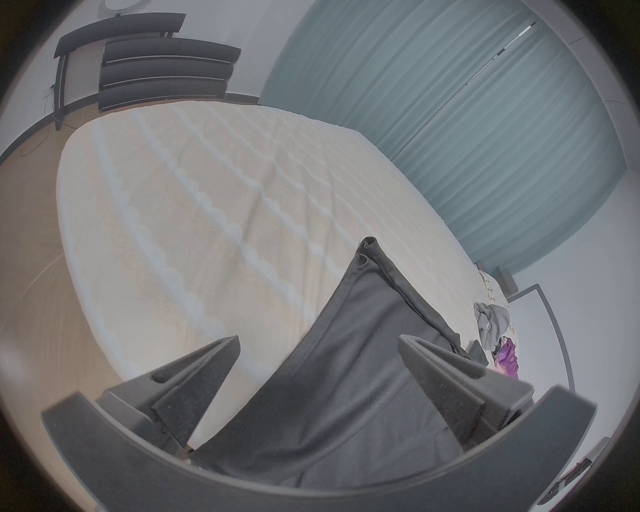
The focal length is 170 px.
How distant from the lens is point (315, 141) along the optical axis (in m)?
0.45

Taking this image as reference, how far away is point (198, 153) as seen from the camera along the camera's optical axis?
19.5cm

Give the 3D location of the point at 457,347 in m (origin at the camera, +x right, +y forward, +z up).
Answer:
(0.316, 0.299, -0.211)

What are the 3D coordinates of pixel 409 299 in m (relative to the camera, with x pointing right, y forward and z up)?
(0.156, 0.276, -0.076)

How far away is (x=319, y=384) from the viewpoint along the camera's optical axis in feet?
0.44

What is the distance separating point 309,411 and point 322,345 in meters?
0.06

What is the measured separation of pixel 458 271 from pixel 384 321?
25.96 inches

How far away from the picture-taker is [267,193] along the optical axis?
0.23 metres

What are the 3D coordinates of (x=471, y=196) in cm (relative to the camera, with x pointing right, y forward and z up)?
(128.6, 112.5, 50.6)

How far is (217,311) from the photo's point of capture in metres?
0.13

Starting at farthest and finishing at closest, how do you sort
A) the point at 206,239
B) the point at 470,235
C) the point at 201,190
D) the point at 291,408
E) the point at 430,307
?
1. the point at 470,235
2. the point at 430,307
3. the point at 201,190
4. the point at 206,239
5. the point at 291,408

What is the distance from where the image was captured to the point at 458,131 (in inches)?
36.56

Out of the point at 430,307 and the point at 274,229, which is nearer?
the point at 274,229

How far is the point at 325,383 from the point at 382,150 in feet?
5.48

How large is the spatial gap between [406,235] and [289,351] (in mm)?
421

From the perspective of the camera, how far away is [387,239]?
0.36 metres

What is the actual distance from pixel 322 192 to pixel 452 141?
1.48 metres

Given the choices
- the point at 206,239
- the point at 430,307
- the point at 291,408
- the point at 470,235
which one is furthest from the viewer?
the point at 470,235

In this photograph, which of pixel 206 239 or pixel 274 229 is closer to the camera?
pixel 206 239

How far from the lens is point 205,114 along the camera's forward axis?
246mm

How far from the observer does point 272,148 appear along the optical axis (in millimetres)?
300

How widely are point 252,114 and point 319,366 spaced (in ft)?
1.76

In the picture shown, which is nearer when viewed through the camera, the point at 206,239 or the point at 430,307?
the point at 206,239
